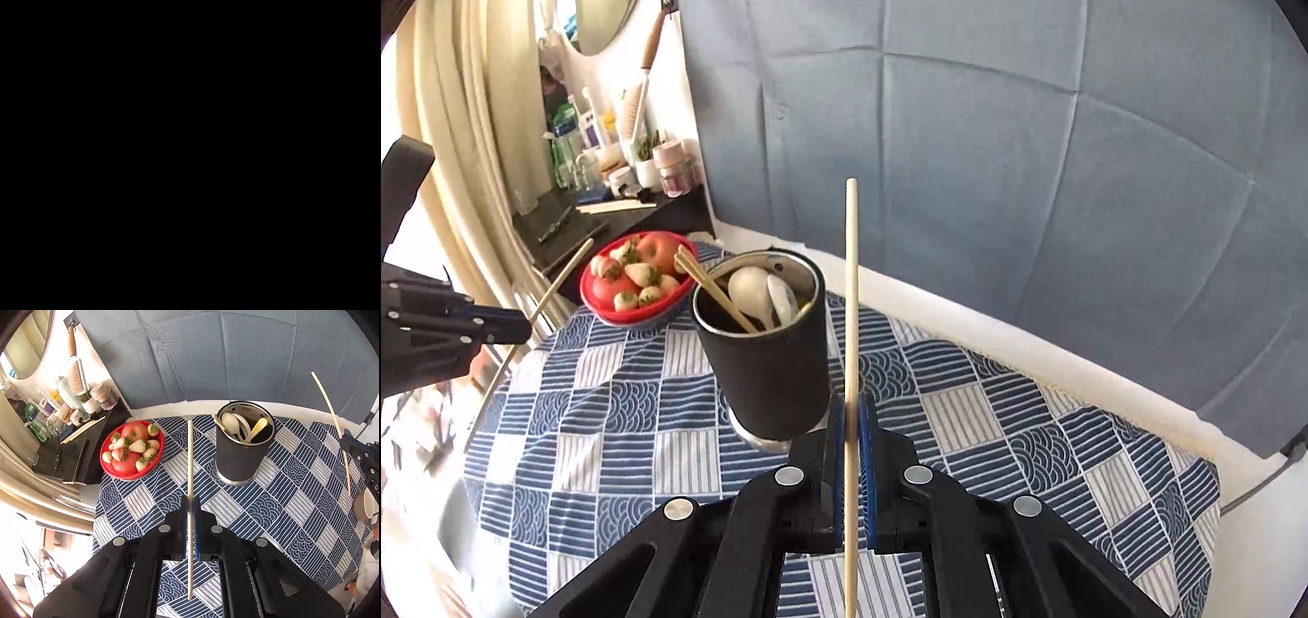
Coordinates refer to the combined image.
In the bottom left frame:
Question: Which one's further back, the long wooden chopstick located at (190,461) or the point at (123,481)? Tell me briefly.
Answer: Probably the point at (123,481).

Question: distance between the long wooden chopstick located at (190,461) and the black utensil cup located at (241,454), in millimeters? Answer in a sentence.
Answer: I'd say 123 mm.

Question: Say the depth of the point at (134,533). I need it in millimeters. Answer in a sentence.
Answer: The depth is 319 mm.

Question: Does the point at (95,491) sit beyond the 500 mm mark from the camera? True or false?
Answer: True

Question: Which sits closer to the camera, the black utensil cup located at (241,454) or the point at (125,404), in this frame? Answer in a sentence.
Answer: The black utensil cup located at (241,454) is closer.

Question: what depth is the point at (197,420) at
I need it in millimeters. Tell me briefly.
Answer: Around 444 mm.

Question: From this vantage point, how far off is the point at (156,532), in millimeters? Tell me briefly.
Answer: Depth: 74 mm.

